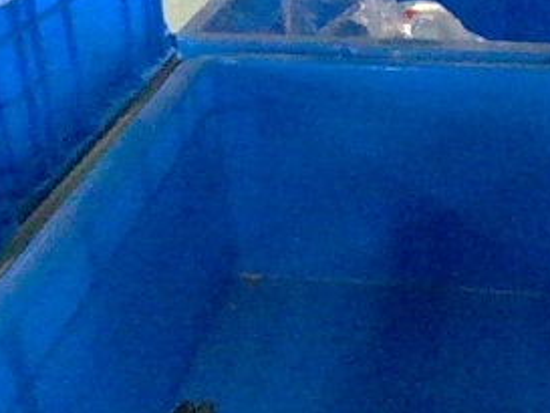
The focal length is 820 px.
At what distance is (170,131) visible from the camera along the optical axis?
1.439 feet

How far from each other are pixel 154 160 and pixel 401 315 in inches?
7.79

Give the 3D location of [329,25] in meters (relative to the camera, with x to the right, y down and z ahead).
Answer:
(0.048, -0.158, 0.722)

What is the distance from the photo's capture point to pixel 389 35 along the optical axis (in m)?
0.703

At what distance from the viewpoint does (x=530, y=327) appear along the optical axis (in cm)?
50.0

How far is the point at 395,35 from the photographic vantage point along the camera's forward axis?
28.17 inches

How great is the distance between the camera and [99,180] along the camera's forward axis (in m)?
0.369

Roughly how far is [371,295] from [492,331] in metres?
0.083

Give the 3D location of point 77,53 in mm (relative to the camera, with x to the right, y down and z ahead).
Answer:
(-180, -141, 772)

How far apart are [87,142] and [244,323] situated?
0.347m

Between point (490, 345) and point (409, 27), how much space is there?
0.359 m

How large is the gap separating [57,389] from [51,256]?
5.1 centimetres

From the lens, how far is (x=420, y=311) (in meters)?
0.521

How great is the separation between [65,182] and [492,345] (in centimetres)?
42.6

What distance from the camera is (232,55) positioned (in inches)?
20.07

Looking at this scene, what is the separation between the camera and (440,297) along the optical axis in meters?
0.531

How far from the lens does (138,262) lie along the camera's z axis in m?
0.396

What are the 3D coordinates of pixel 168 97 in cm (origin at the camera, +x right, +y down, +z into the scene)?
(-5.8, -5.9, 45.4)
